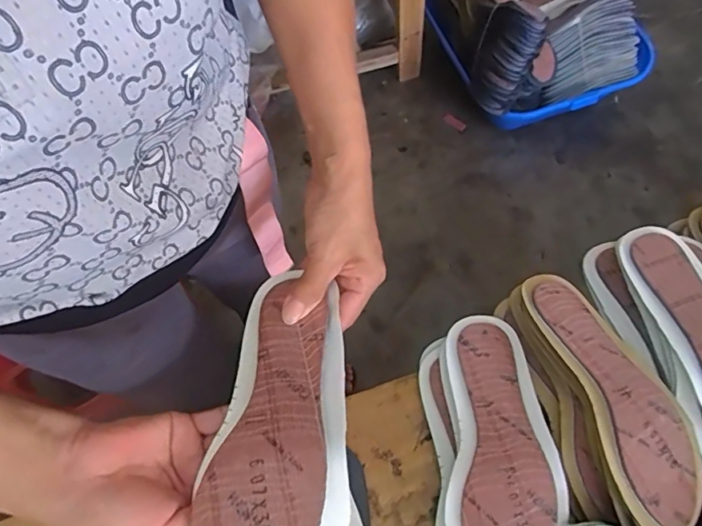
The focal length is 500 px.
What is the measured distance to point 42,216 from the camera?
19.8cm

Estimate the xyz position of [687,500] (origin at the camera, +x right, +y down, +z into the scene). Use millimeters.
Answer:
(280, 198, 402)

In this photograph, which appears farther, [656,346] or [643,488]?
[656,346]

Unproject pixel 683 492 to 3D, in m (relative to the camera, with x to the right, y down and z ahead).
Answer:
(0.277, 0.191, 0.403)

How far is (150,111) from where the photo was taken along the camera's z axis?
0.690 feet

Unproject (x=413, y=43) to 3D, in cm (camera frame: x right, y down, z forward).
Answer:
(18.8, -65.3, 149.4)

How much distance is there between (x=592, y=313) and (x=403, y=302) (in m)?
0.857

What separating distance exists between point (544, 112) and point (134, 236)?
133.1 cm

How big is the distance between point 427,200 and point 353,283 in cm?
113.7

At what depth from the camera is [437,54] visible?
5.222 ft

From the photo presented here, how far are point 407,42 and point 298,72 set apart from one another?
122.7 cm

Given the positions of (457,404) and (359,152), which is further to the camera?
(457,404)

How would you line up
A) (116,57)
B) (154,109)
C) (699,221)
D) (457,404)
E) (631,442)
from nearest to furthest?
(116,57)
(154,109)
(631,442)
(457,404)
(699,221)

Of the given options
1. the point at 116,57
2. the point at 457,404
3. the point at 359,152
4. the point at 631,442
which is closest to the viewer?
the point at 116,57

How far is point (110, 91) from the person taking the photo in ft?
0.600

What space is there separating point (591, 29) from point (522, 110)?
309 millimetres

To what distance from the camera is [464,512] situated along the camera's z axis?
1.357 ft

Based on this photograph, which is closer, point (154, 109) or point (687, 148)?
point (154, 109)

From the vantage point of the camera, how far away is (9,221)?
191 mm

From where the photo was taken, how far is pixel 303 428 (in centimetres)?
31.9

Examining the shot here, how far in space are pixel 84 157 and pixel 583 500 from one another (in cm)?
45.5

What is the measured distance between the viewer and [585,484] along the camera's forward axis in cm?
43.2

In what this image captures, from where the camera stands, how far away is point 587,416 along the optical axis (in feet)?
1.420
